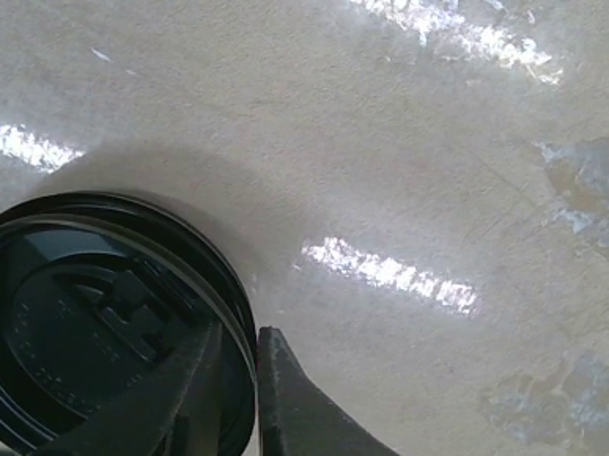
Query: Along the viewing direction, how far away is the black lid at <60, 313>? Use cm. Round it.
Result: 17 centimetres
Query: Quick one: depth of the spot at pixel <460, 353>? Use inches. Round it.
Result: 8 inches
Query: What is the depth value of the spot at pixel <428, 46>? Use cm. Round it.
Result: 17 centimetres
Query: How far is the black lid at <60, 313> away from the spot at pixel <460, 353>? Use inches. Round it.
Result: 5 inches
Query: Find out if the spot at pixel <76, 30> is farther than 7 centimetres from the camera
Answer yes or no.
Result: yes
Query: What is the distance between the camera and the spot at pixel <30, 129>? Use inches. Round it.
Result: 7 inches
